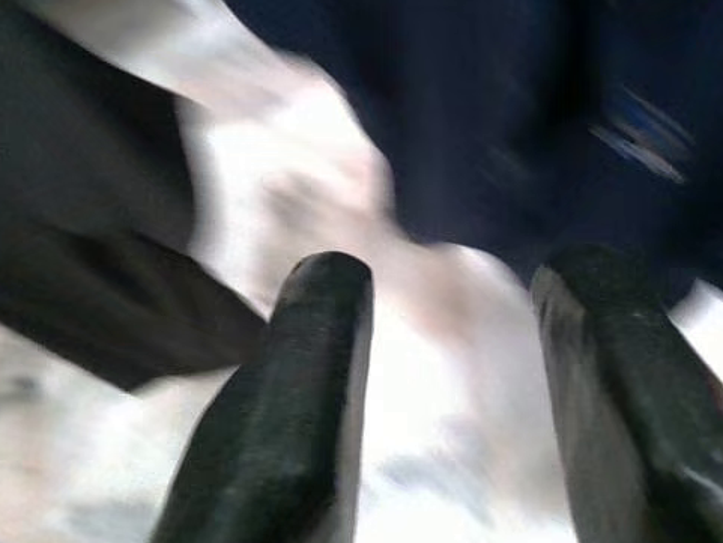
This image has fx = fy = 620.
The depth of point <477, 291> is 878 millimeters.
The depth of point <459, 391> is 825 millimeters.
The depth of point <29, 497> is 871 millimeters.
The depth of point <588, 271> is 82 millimeters.
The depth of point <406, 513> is 772 millimeters.
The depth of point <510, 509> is 754 millimeters.
